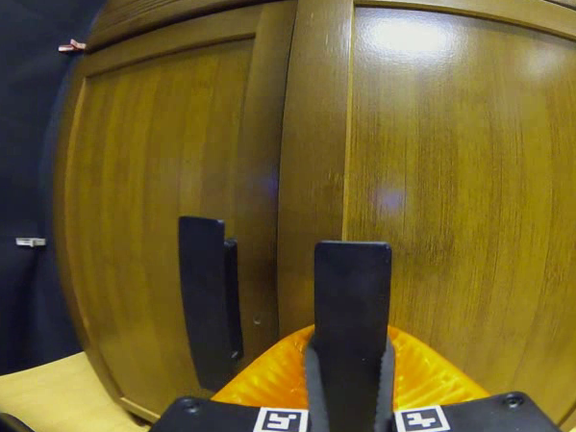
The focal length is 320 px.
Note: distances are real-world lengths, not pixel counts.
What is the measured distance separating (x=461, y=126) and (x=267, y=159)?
0.116m

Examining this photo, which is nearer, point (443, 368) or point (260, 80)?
point (443, 368)

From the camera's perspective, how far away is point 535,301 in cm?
13.2

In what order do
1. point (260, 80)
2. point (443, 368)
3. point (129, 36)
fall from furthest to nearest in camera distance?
point (129, 36) → point (260, 80) → point (443, 368)

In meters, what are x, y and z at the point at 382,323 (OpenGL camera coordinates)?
(0.034, -0.047, -0.107)

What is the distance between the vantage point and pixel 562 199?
0.409 ft

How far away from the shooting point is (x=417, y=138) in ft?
0.491

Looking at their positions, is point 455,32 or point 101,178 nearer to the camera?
point 455,32

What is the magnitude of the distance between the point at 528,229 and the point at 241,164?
178 mm

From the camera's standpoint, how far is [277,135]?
18.1cm

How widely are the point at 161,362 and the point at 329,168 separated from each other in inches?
9.57

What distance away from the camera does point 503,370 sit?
14.1cm

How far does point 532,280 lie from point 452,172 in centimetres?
8.8

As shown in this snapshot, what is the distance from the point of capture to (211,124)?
201mm

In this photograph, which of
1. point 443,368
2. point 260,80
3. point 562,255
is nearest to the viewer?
point 443,368

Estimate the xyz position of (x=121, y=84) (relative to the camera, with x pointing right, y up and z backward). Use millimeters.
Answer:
(-161, 129, -232)

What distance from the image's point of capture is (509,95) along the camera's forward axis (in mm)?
131

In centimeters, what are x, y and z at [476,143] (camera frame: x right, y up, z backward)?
(10.1, 4.3, -14.0)

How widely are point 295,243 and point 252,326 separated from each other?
8.1 cm

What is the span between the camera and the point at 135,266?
9.16 inches

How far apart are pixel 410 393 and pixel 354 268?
2.18 inches

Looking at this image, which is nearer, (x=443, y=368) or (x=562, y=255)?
(x=443, y=368)

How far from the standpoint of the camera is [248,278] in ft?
0.641
